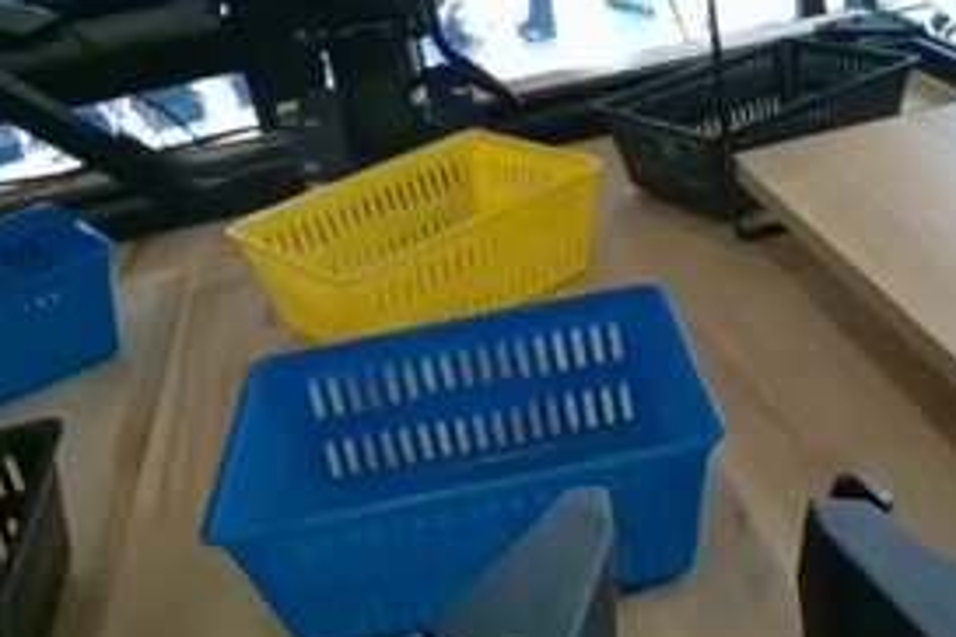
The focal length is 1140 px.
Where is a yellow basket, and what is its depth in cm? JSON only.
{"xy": [481, 250], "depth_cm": 53.3}
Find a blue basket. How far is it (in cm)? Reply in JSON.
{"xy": [418, 435], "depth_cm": 43.1}
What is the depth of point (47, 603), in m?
0.376
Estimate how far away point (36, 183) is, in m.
0.781
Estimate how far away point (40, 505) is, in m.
0.371
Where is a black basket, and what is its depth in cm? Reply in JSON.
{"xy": [681, 148], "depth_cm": 61.2}
